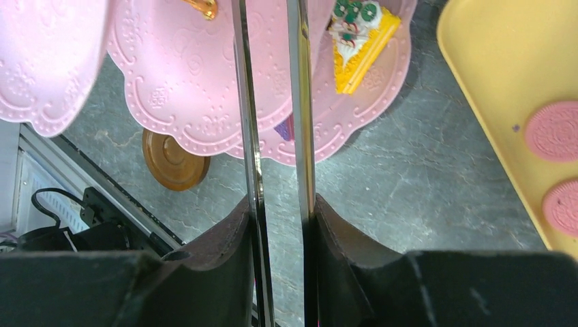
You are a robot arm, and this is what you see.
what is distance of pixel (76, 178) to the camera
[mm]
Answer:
The camera is 506 mm from pixel (76, 178).
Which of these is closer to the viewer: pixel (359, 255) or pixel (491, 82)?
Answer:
I'd say pixel (359, 255).
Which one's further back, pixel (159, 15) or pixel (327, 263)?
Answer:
Pixel (159, 15) lies farther out.
